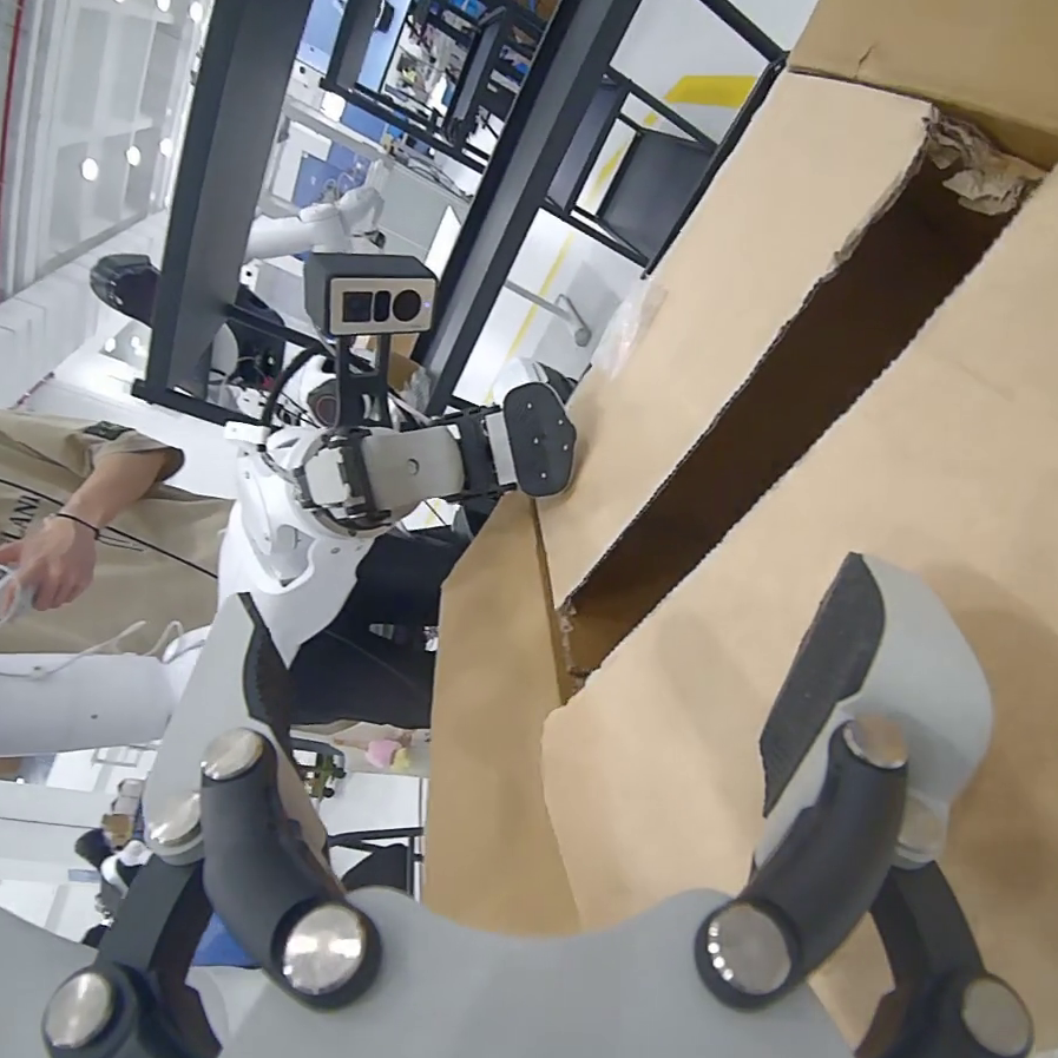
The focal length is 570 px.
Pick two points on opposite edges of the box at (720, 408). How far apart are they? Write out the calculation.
Actual size ≈ 24.3 cm
Endpoints: (566, 643), (923, 102)
Size in the image = √((923 − 566)² + (643 − 102)²) = 648 px
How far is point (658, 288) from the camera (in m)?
0.272
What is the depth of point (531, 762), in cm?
24.6
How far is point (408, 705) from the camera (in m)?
0.992
